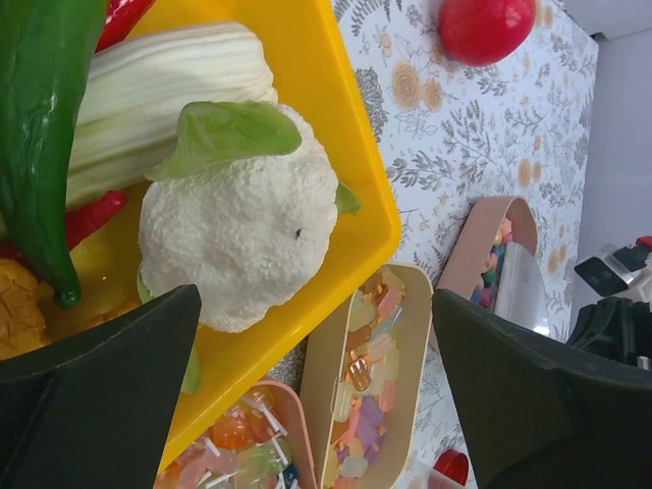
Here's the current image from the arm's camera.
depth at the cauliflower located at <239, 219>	16 centimetres
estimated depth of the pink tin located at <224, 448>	24 centimetres
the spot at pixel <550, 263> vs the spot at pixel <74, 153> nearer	the spot at pixel <74, 153>
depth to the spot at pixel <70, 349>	8 centimetres
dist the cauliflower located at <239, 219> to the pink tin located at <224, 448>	16 centimetres
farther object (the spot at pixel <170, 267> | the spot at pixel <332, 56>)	the spot at pixel <332, 56>
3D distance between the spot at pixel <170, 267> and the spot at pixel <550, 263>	61 centimetres
